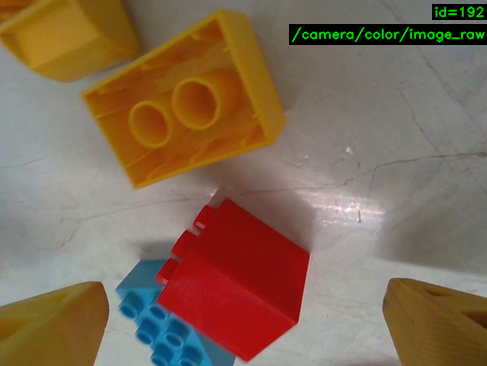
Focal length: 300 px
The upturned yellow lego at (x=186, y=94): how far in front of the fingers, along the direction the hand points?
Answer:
0.5 in.
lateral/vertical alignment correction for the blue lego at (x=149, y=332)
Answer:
1.6 in left; 1.7 in down.
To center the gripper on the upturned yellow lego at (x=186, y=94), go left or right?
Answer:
Left.
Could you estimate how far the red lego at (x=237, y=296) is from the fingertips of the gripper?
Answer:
0.2 in.
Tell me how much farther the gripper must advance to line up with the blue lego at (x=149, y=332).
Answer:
0.8 in.
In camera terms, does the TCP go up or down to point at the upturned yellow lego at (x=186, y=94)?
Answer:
Up.
